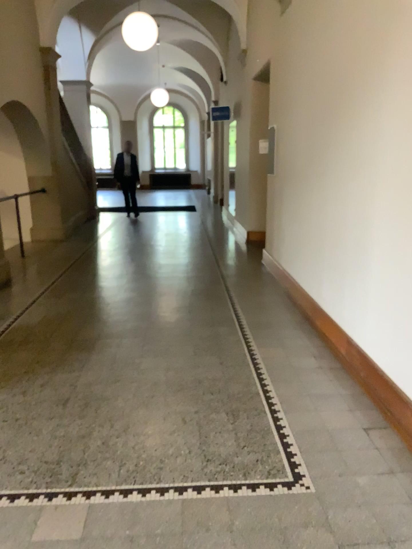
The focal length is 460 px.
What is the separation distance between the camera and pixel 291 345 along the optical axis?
3.64 m

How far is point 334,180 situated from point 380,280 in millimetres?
989

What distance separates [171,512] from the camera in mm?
1937

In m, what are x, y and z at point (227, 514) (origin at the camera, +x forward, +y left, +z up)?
(1.92, -0.09, -1.02)

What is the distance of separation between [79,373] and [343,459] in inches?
71.7

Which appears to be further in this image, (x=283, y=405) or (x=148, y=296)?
(x=148, y=296)

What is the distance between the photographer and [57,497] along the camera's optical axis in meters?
2.04

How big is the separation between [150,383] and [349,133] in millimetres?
2111

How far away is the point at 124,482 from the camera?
212 centimetres

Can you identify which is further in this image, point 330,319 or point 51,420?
point 330,319

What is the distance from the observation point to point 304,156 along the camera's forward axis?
4.14 m

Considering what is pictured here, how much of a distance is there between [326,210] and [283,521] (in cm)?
229

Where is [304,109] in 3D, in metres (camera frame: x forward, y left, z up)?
(4.09, -0.88, 1.41)

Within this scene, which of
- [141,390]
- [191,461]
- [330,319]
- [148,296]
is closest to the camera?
[191,461]

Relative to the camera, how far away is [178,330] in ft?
13.1

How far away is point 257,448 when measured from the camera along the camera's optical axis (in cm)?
236

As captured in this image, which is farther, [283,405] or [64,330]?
[64,330]

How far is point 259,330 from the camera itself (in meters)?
3.97

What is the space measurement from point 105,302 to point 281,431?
9.00 feet

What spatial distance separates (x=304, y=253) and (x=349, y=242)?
1.15 m

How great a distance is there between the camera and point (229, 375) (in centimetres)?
316

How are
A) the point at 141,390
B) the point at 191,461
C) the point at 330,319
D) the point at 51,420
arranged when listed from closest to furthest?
the point at 191,461 < the point at 51,420 < the point at 141,390 < the point at 330,319

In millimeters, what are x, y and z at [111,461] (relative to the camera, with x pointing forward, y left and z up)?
(2264, 458, -944)
